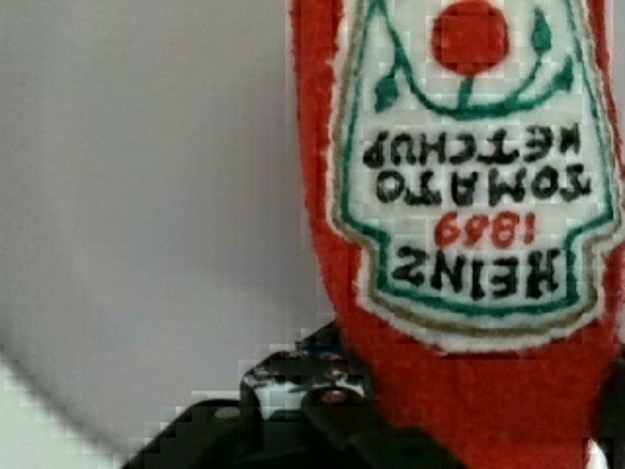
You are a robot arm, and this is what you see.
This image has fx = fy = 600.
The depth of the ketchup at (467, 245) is 4.9 inches.
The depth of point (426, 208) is 4.9 inches.
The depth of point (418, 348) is 5.0 inches.
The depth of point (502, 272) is 4.9 inches.
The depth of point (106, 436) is 7.6 inches.
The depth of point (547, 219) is 4.9 inches.
